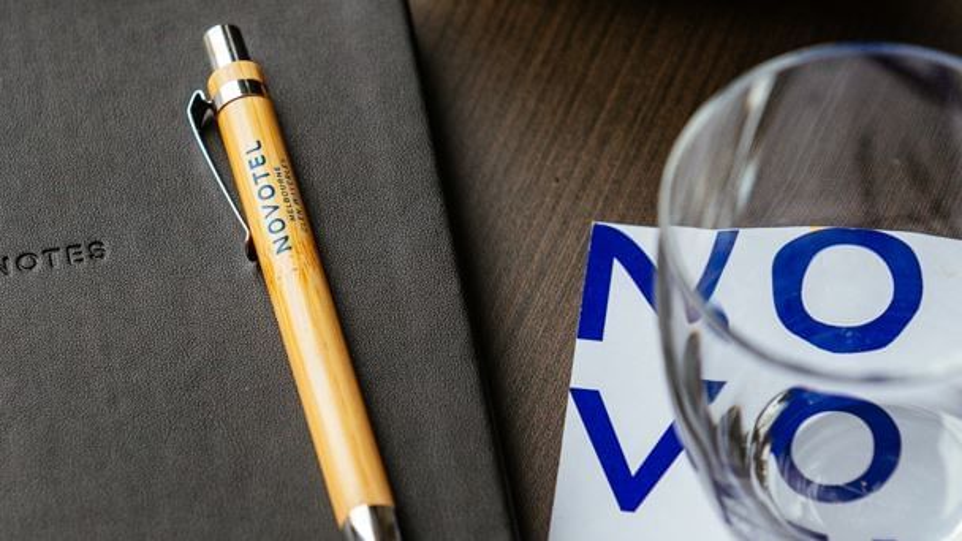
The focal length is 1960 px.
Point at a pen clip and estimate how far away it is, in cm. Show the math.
Pixel: (196, 124)
Endpoints: (192, 95), (252, 260)
Span in pixels = √((252 - 192)² + (260 - 95)²) = 176 px
Actual span ≈ 3.9 cm
Distance from the camera = focal length · actual span / span in pixels = 1960 · 3.9 / 176 = 43.4 cm
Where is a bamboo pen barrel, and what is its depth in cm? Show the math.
Pixel: (299, 291)
Endpoints: (230, 64), (363, 503)
Span in pixels = √((363 - 230)² + (503 - 64)²) = 459 px
Actual span ≈ 9.6 cm
Distance from the camera = focal length · actual span / span in pixels = 1960 · 9.6 / 459 = 41.0 cm
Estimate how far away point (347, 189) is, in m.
0.429
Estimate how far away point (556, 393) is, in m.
0.431
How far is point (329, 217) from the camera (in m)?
0.426
